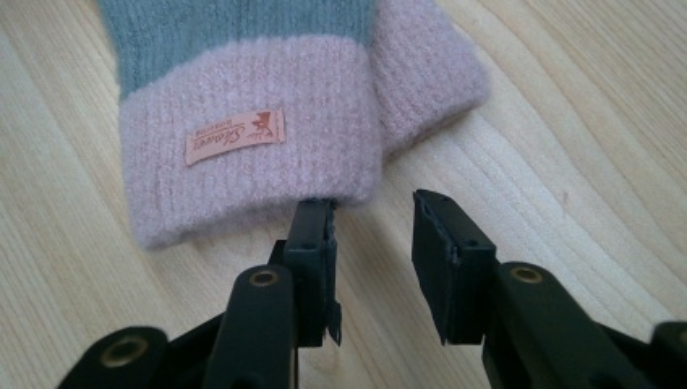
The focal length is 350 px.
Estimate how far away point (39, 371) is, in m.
0.121
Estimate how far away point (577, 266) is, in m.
0.125
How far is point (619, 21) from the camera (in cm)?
13.9
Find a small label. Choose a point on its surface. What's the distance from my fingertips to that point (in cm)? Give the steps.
Where the fingertips would meet: pixel (370, 214), depth ≈ 11.2 cm
Small label: pixel (251, 128), depth ≈ 10.3 cm
Ahead = object depth - fingertip depth = 10.3 - 11.2 = -0.9 cm
Right of the fingertips ≈ -3.5 cm
Down from the fingertips ≈ -2.6 cm
Straight-line distance = √(ahead² + right² + down²) = √((-0.9)² + (-3.5)² + (-2.6)²) = 4.5 cm
